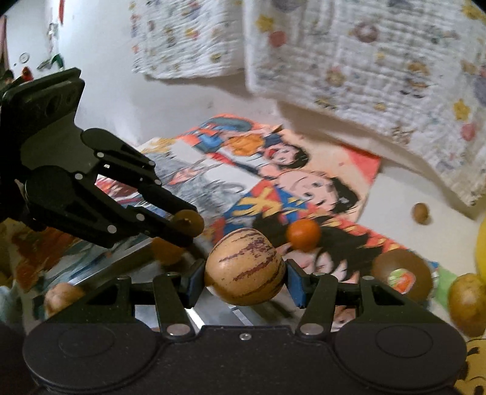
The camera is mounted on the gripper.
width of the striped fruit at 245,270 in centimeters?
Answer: 4.5 centimetres.
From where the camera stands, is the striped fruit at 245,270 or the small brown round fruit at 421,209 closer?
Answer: The striped fruit.
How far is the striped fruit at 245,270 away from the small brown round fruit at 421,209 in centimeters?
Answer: 27.2 centimetres.
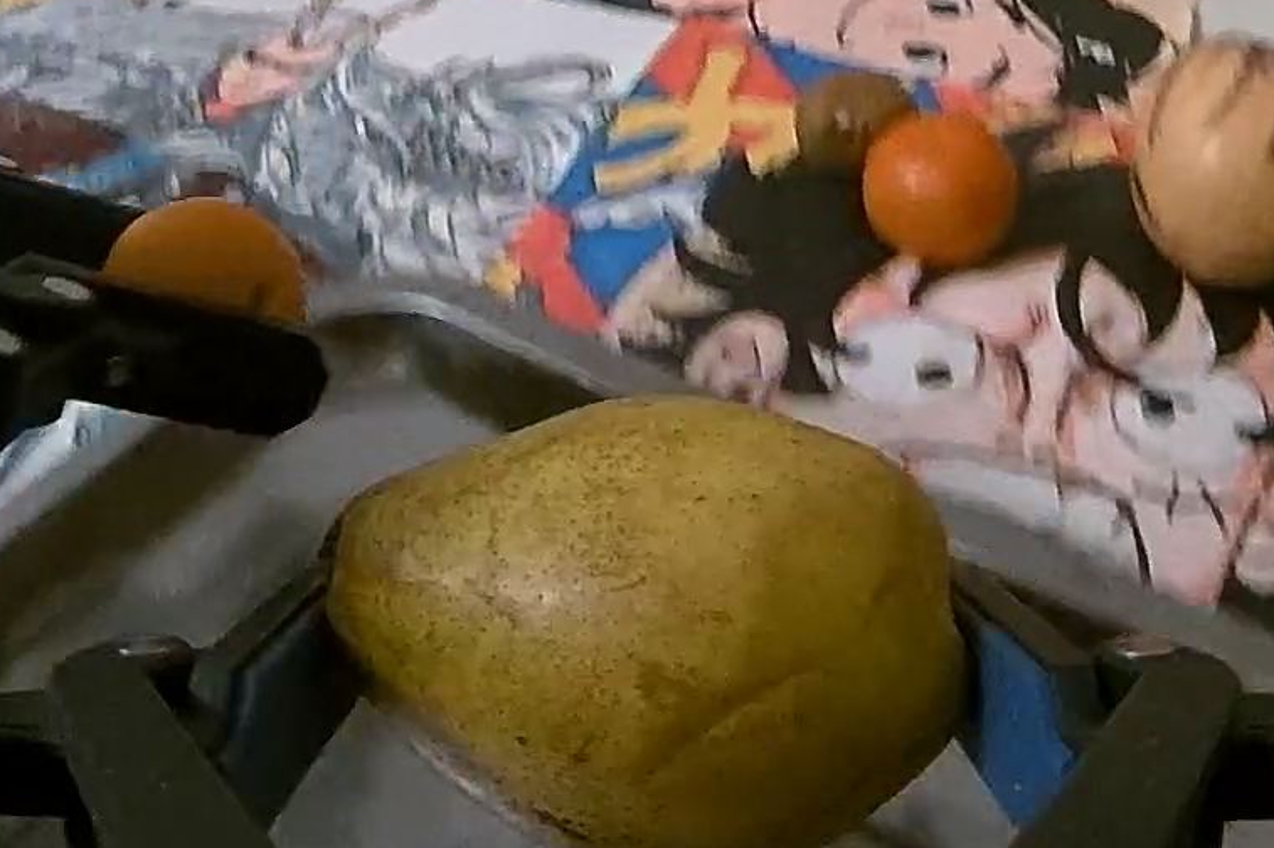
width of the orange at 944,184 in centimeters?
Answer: 3.4 centimetres.
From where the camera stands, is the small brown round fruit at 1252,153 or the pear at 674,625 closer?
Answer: The pear.
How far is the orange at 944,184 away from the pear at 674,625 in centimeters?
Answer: 17.1 centimetres.
